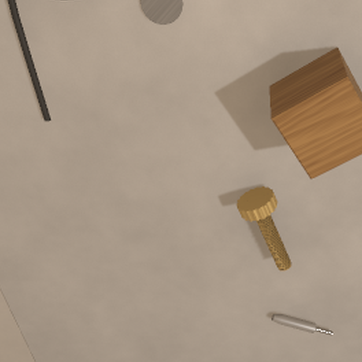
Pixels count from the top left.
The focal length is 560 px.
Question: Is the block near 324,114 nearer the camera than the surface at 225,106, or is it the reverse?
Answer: From the camera's viewpoint, the closer of the block near 324,114 and the surface at 225,106 is the block near 324,114.

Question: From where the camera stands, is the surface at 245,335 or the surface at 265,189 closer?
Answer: In the comparison between the surface at 245,335 and the surface at 265,189, the closer to the camera is the surface at 265,189.

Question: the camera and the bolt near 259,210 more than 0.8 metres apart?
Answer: no

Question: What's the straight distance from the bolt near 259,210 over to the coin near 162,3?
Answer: Between the bolt near 259,210 and the coin near 162,3, the distance is 0.150 metres.

